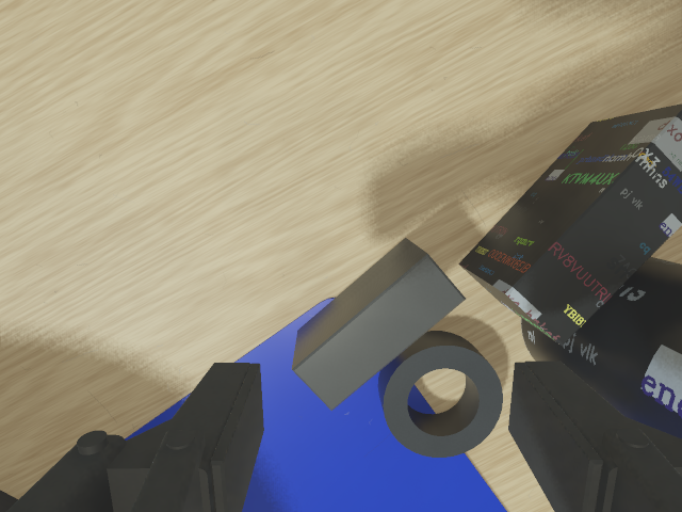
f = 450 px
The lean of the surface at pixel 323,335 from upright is 1°.
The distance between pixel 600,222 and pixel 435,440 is 11.5 cm.
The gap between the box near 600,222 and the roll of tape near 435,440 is 2.3 cm.
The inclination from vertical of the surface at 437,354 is 90°.
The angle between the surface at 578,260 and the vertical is 90°.
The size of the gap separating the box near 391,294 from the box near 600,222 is 1.1 cm.
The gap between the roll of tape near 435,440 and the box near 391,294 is 1.4 cm.
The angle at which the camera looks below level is 80°.
